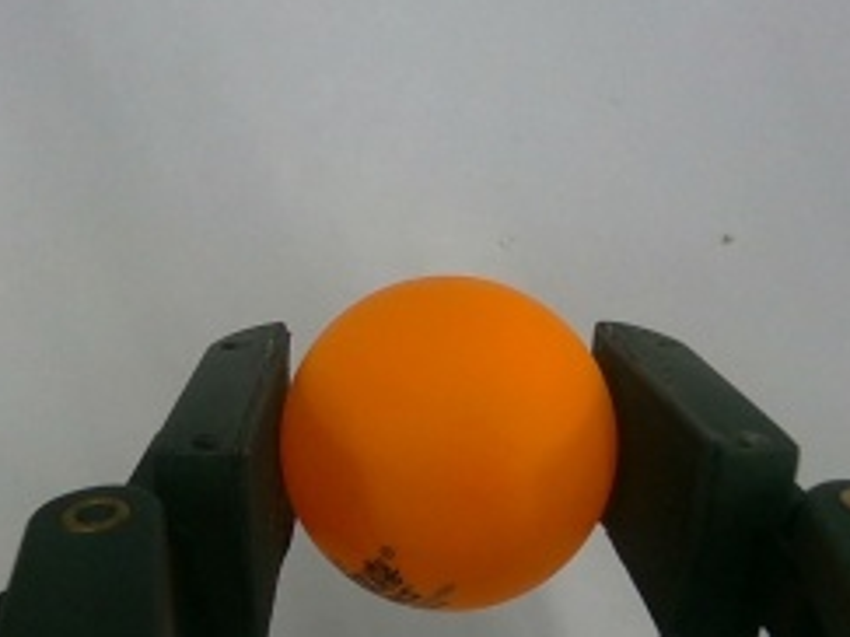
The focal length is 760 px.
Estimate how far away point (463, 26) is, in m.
0.18
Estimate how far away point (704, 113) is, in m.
0.18
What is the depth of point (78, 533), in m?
0.07
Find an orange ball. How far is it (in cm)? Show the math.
Position in the image: (445, 428)
Opposite edges: (447, 278), (447, 607)
Size in pixels = 607 − 278 = 329 px
Actual size ≈ 4.1 cm
Depth = focal length × actual size / size in pixels = 760 × 4.1 / 329 = 9.5 cm
